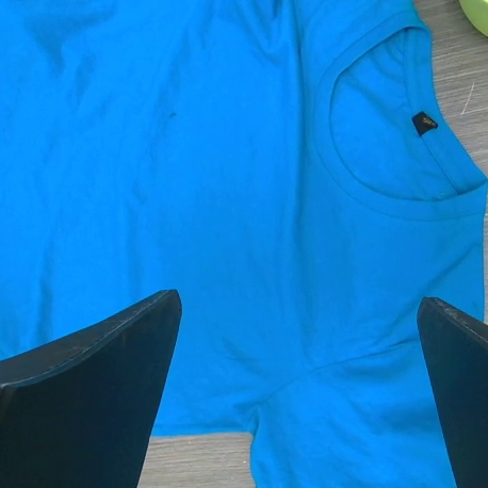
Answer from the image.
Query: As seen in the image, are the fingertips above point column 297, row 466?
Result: Yes.
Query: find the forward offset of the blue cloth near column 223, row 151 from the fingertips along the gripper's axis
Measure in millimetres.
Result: 230 mm.
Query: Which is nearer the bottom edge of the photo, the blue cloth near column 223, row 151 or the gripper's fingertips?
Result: The gripper's fingertips.
